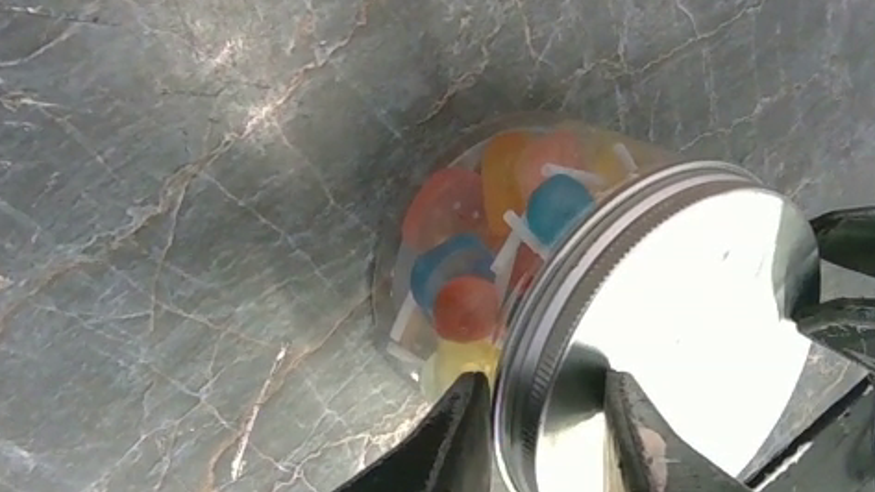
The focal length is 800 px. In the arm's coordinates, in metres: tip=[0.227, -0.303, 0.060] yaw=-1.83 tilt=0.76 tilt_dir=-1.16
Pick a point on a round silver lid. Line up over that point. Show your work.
Round silver lid: at (668, 289)
Going straight down, the gripper lands at: (542, 390)
Gap right in the picture ≈ 0.023 m
Gap up in the picture ≈ 0.018 m
Picture right, in the arm's axes = (cos(yaw), sin(yaw)) = (cos(-1.83), sin(-1.83)) = (-0.256, -0.967)
Picture up, in the arm's axes = (-sin(yaw), cos(yaw)) = (0.967, -0.256)
Move = gap right × picture right + gap up × picture up = 0.023 × (-0.256, -0.967) + 0.018 × (0.967, -0.256) = (0.012, -0.027) m
Goal = tip + move = (0.227, -0.303) + (0.012, -0.027) = (0.239, -0.330) m
Distance to move = √(0.012² + (-0.027)²) = 0.030 m
Lined up before the move (within 0.02 m)? 0.030 ≥ 0.02, so no
